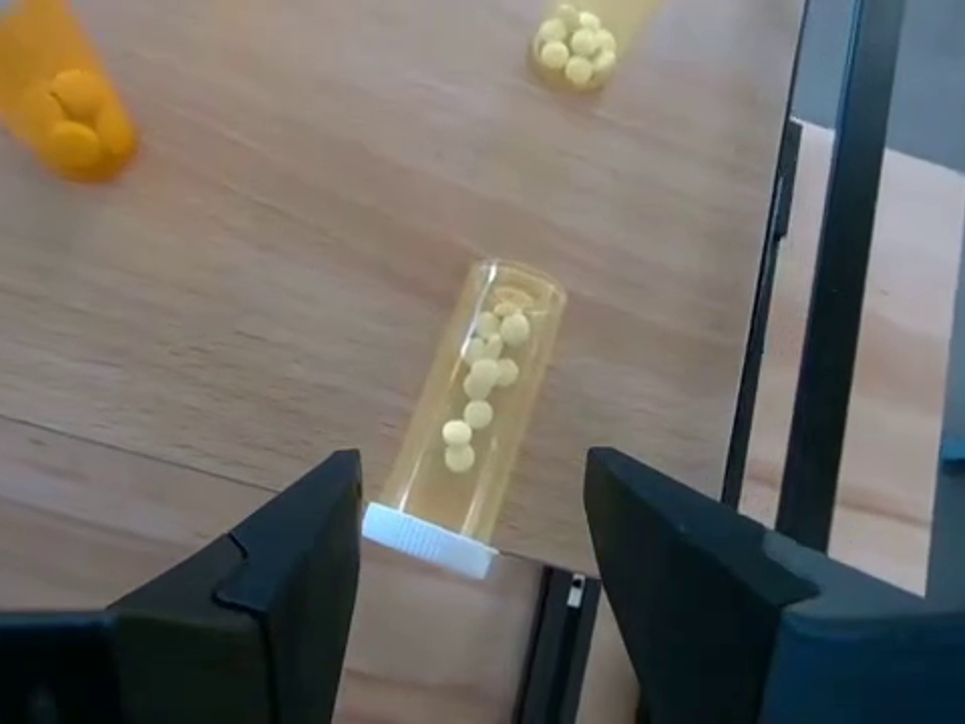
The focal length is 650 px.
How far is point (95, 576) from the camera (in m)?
0.267
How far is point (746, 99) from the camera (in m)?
0.173
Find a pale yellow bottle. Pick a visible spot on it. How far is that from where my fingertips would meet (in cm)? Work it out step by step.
Where the fingertips would meet: pixel (486, 473), depth ≈ 10.9 cm
Pale yellow bottle: pixel (435, 511), depth ≈ 14.3 cm
Ahead = object depth - fingertip depth = 14.3 - 10.9 = 3.4 cm
Right of the fingertips ≈ -0.8 cm
Down from the fingertips ≈ 1.4 cm
Total distance = sqrt(ahead^2 + right^2 + down^2) = sqrt(3.4^2 + (-0.8)^2 + 1.4^2) = 3.8 cm
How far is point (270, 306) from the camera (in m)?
0.149
